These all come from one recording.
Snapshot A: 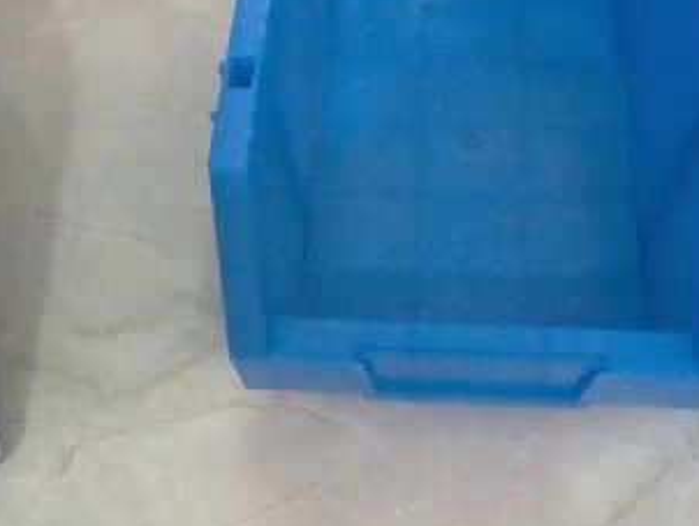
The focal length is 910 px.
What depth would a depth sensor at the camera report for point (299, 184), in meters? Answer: 0.333
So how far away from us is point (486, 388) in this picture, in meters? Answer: 0.294
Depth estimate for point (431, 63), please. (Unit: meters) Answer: 0.386
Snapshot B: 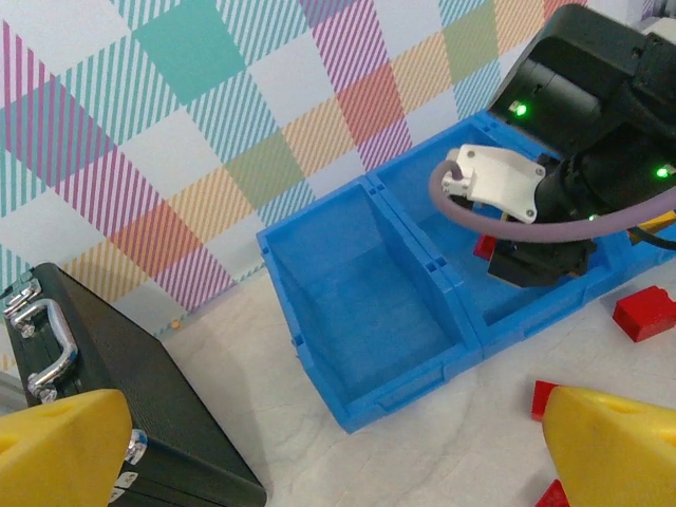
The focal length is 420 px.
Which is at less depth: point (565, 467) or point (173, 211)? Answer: point (565, 467)
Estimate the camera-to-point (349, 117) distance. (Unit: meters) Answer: 0.578
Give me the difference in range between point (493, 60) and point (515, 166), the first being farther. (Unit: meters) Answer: 0.302
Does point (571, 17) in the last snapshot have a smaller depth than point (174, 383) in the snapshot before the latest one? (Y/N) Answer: Y
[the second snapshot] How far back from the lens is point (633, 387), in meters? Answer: 0.369
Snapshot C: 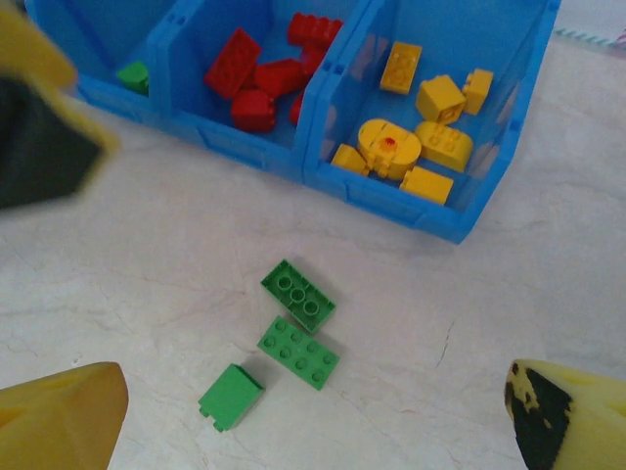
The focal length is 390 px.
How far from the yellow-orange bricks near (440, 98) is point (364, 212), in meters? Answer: 0.143
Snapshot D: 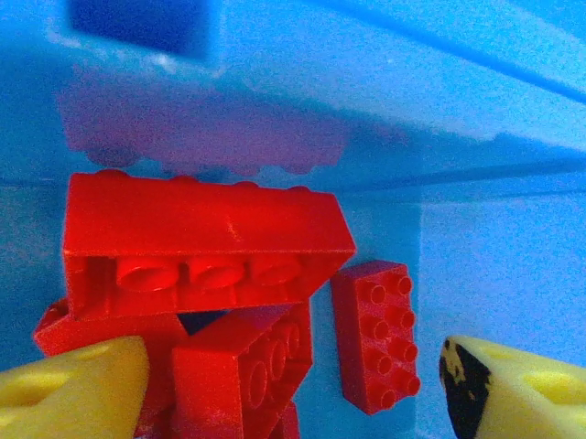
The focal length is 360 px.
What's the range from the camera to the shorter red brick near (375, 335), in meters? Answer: 0.158
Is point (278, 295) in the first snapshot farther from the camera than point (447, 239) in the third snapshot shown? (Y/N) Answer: N
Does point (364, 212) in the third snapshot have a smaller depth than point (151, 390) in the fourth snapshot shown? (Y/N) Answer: N
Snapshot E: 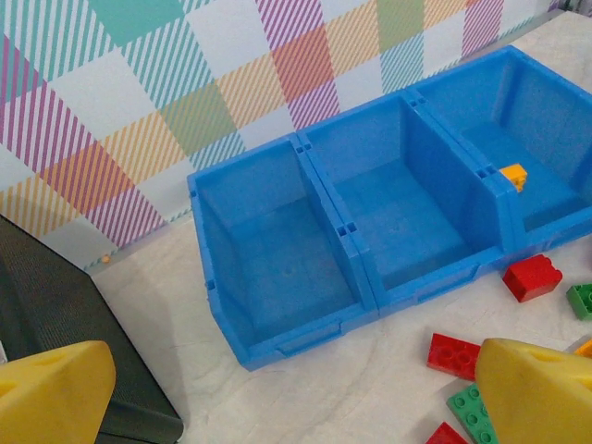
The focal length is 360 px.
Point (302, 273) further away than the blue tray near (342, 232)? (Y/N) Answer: Y
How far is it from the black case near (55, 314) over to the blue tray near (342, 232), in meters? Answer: 0.279
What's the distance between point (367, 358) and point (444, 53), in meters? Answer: 0.555
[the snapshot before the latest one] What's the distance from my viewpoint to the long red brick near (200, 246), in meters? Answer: 0.073
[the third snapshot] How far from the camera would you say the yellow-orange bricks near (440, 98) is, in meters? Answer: 0.392
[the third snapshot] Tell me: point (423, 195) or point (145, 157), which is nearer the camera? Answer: point (423, 195)
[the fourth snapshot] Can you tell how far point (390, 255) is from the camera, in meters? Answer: 0.187
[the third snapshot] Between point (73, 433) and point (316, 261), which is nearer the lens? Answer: point (73, 433)
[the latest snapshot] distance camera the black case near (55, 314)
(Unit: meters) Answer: 0.323
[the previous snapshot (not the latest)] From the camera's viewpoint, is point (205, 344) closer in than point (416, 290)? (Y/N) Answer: Y
